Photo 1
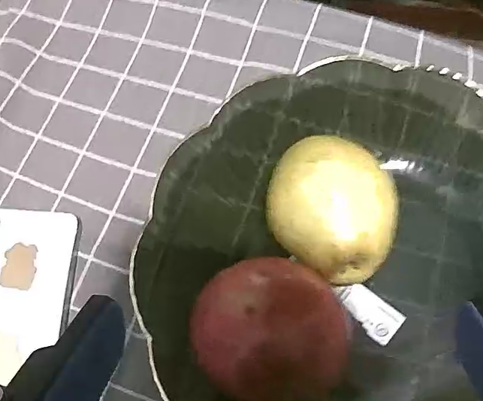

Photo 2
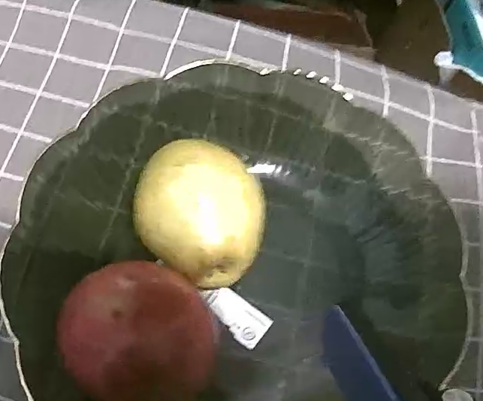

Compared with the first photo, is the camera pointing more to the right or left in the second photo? Right.
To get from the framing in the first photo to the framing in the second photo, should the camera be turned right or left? Right.
